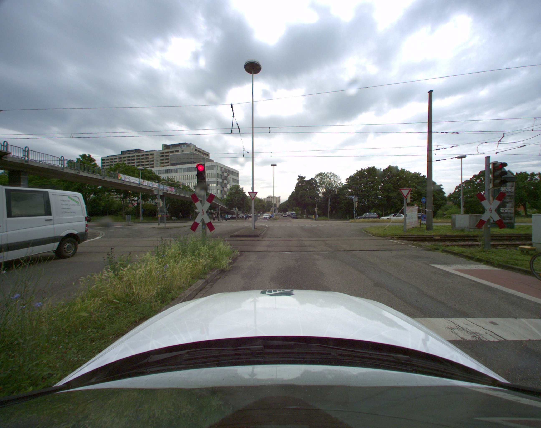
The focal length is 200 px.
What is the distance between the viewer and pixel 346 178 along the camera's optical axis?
5734 cm

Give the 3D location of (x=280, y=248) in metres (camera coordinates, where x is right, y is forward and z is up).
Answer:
(0.28, 8.84, -1.53)

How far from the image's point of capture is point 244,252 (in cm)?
774

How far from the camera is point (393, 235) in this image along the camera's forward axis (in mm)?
14158

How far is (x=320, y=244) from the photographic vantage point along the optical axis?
9938mm

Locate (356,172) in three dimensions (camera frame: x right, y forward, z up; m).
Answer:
(22.61, 55.41, 10.87)

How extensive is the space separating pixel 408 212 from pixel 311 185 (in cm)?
5508

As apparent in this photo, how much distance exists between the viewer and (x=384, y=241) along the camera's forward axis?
10831mm

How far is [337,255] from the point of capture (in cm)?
709

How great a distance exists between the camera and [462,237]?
1364cm

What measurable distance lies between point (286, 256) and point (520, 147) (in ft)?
51.0

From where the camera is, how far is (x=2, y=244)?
2.36 m

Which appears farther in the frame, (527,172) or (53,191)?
(527,172)

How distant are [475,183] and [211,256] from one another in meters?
74.1

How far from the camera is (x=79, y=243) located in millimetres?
7597

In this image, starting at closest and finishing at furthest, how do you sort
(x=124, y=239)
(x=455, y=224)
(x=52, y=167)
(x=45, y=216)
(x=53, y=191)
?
(x=45, y=216), (x=53, y=191), (x=124, y=239), (x=455, y=224), (x=52, y=167)

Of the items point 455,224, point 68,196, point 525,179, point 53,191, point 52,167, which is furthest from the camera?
point 525,179

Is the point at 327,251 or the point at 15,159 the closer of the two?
the point at 327,251

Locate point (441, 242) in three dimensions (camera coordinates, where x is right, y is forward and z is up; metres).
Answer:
(9.57, 11.57, -1.66)

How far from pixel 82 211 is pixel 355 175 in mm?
55704

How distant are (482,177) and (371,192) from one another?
1171 inches

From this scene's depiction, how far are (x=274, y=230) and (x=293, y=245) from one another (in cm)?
744

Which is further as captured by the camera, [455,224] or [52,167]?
[52,167]
